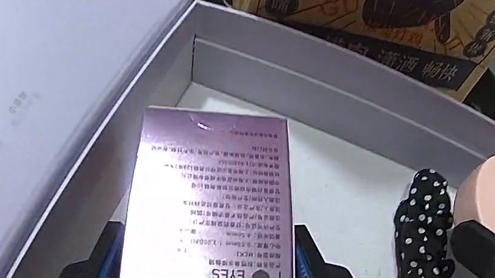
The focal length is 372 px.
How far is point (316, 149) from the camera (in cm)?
18.5
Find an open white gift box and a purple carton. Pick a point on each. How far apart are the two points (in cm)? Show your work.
Open white gift box: at (380, 114), depth ≈ 16.5 cm
Purple carton: at (205, 240), depth ≈ 10.3 cm
Offset in the image plane ≈ 9.4 cm
Depth offset = 16.5 - 10.3 = 6.2 cm
Total distance = √(offset in the image plane² + depth offset²) = √(9.4² + 6.2²) = 11.3 cm
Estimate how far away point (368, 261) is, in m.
0.156
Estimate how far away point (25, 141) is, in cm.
10.7
